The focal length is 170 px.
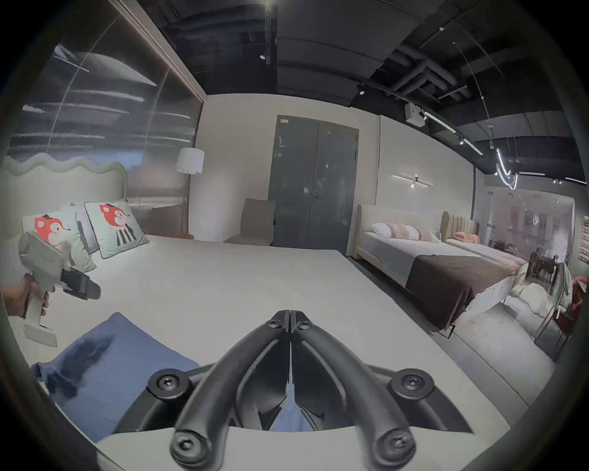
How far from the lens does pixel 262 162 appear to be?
8.553ft

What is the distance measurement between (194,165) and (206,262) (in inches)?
64.50

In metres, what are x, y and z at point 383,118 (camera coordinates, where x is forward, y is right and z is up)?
(2.578, 1.705, 2.275)

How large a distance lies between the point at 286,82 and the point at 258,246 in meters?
2.633

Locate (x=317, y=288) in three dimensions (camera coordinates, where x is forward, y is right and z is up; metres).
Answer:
(0.705, 0.097, -0.217)

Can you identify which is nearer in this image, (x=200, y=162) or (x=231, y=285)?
(x=231, y=285)

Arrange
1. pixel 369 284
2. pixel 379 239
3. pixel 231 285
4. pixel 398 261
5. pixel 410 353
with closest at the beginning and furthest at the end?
pixel 410 353, pixel 231 285, pixel 369 284, pixel 398 261, pixel 379 239

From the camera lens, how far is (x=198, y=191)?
8.404ft

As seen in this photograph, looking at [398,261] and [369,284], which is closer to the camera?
[369,284]

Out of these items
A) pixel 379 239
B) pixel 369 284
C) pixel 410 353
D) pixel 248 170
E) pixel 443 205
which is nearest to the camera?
pixel 410 353

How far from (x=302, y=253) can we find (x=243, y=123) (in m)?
2.525

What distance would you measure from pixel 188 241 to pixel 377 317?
128.0cm

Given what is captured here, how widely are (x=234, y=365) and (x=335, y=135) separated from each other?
319.7cm

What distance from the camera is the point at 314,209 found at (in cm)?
285.7

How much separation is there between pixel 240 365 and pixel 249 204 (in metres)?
1.975

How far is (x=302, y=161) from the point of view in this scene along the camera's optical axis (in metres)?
2.672

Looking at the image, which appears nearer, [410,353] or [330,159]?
[410,353]

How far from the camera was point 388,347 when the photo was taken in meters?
0.367

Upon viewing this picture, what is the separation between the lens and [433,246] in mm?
2057

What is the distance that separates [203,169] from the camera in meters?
2.511

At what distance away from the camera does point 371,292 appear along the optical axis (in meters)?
0.693

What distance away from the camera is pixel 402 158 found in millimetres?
2757

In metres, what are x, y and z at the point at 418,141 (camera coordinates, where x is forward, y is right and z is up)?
(2.704, 2.602, 1.999)
